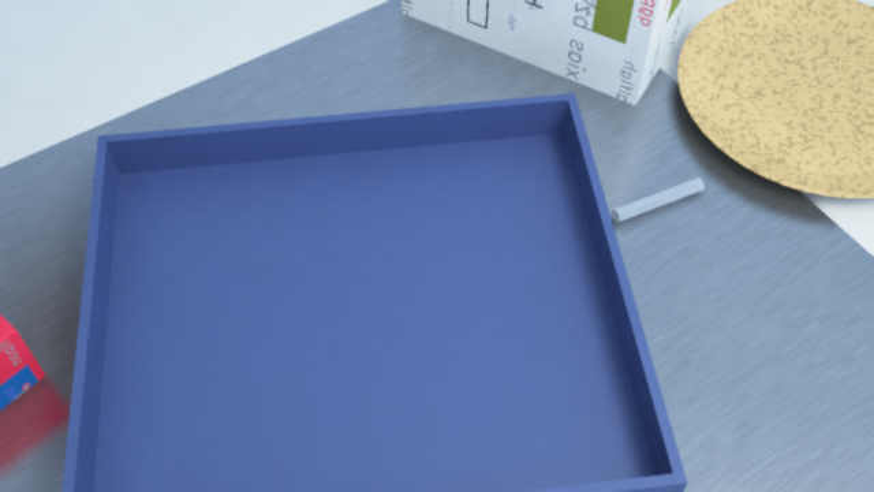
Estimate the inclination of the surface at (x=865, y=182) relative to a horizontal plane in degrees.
22
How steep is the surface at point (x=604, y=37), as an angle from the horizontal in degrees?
90
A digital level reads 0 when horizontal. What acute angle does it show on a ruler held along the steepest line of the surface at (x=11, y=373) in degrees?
90
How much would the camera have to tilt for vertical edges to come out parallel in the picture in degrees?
54
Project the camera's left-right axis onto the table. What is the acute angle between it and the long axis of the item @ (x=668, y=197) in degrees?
25
